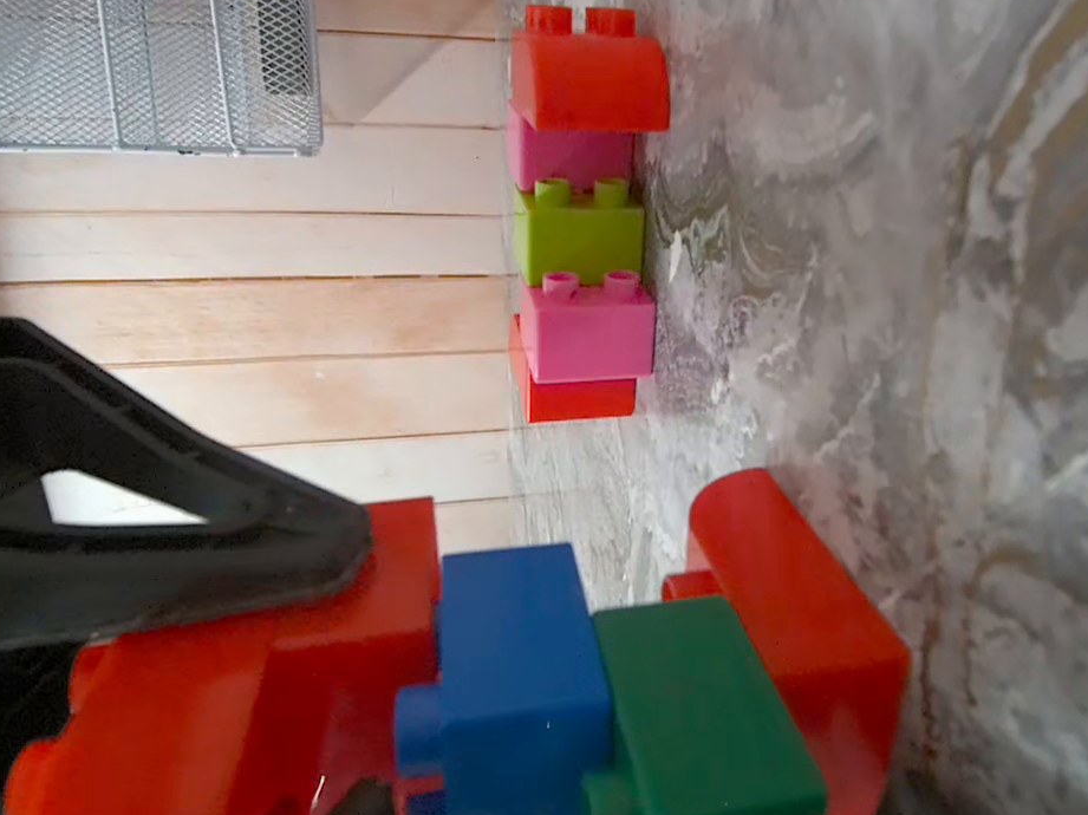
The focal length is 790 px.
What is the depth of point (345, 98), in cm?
61.7
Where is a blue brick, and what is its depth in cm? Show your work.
Pixel: (512, 715)
Edge pixels: (397, 748), (612, 728)
Span in pixels = √((612 − 397)² + (748 − 728)²) = 216 px
Real span ≈ 2.3 cm
Depth = focal length × real span ÷ span in pixels = 790 × 2.3 ÷ 216 = 8.4 cm
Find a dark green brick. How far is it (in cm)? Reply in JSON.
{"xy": [708, 799], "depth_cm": 7.5}
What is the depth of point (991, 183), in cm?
8.2
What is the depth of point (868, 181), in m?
0.105
